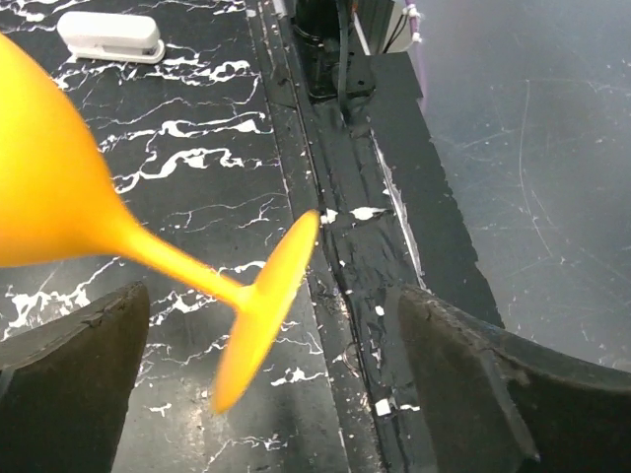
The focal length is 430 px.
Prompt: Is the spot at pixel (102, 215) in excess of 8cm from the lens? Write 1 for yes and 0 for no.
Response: 1

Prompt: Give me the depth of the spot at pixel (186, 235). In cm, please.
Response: 37cm

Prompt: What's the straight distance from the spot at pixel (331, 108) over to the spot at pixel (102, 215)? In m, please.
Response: 0.34m

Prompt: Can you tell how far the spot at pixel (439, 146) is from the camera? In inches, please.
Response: 17in

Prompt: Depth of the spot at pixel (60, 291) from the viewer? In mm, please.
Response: 346mm

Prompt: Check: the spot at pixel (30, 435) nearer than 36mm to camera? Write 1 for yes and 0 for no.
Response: 0

